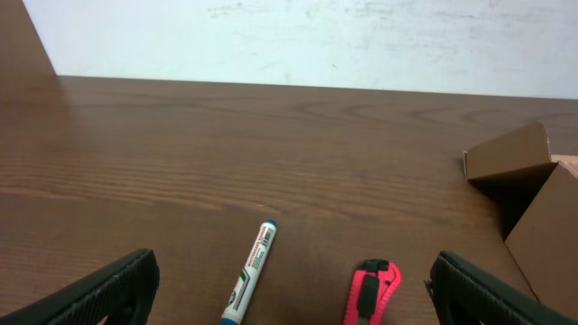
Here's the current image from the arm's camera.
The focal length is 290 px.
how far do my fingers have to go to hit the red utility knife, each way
0.069 metres to the right, 0.119 metres down and 0.099 metres forward

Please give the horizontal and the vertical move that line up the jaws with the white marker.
0.036 metres to the left and 0.119 metres down

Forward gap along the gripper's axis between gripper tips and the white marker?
Approx. 0.090 metres

